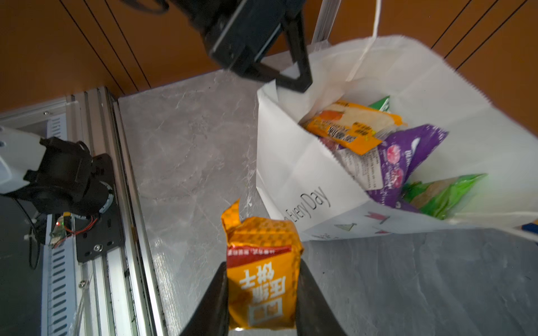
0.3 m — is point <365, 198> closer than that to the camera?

yes

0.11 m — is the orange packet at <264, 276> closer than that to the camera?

yes

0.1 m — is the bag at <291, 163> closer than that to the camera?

no

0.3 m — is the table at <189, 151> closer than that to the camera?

no

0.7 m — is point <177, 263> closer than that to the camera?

yes

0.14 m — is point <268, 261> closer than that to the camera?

yes

